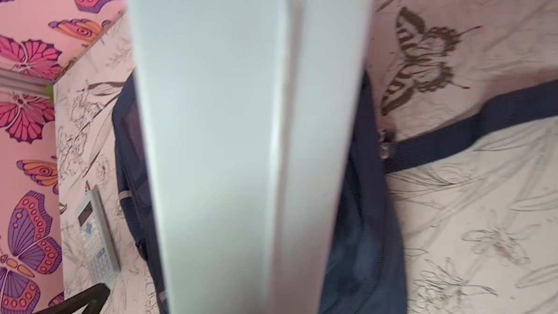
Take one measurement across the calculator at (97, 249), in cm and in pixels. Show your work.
Real size ~ 16.2 cm
Endpoints: (84, 201), (108, 285)
Size in the image = sqrt((108 - 84)**2 + (285 - 201)**2) = 87 px
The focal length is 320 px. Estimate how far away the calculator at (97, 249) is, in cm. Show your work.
Distance = focal length * real size / size in the image = 320 * 16.2 / 87 = 59.6 cm
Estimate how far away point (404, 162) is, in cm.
27.9
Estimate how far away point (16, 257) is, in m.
0.700
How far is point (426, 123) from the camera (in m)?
0.271
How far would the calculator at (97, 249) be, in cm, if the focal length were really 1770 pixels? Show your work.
Distance = focal length * real size / size in the image = 1770 * 16.2 / 87 = 329.6 cm
